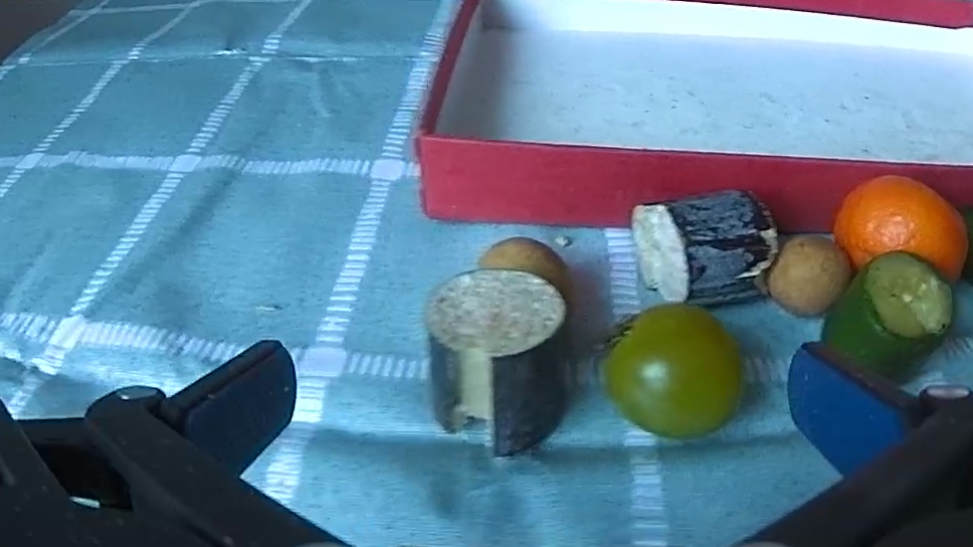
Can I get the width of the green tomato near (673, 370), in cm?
3.3 cm
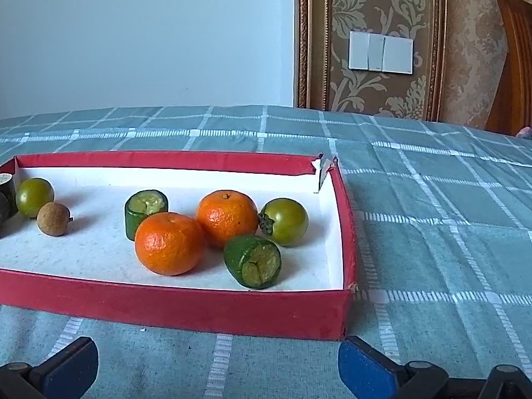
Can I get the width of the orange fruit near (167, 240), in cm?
4.4 cm
